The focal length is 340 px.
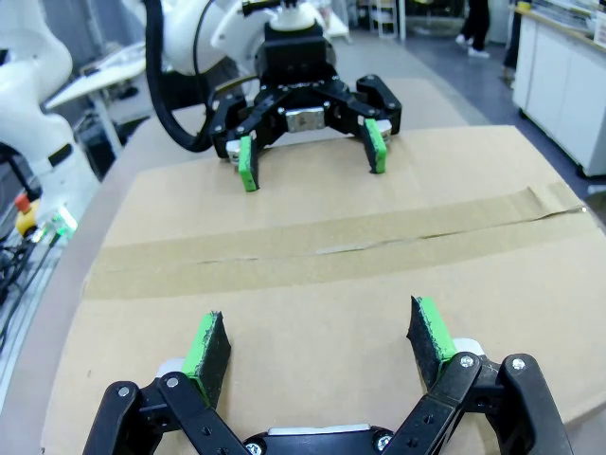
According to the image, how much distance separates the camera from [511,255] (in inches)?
6.52

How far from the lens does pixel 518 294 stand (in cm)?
14.8

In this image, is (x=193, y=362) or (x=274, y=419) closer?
(x=193, y=362)

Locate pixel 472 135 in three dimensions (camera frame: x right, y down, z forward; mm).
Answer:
(140, -84, 256)

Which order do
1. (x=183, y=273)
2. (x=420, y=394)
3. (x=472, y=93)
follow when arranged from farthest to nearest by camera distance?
(x=472, y=93), (x=183, y=273), (x=420, y=394)

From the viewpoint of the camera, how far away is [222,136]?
24.9 cm

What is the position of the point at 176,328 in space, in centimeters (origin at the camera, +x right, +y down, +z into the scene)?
(-6.3, 4.6, 16.0)

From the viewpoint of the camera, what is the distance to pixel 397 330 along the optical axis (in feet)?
0.482

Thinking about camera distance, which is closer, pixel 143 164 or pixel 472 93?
pixel 143 164

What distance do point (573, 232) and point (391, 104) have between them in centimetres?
16.0

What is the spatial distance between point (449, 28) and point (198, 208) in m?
5.225

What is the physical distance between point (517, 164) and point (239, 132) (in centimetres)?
21.1

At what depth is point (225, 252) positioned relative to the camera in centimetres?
19.5

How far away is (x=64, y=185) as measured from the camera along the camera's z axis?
0.536 m

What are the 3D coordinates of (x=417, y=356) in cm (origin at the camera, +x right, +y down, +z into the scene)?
(4.7, 5.0, 13.1)

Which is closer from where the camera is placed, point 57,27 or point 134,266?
point 134,266

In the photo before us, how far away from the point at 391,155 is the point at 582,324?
0.174 metres

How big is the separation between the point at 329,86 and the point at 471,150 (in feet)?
0.403

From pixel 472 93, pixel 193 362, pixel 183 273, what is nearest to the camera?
pixel 193 362

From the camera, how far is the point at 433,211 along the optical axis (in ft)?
0.649

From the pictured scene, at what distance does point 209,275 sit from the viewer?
0.184m

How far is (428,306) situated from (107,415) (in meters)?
0.114

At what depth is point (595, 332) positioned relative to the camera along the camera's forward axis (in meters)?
0.121
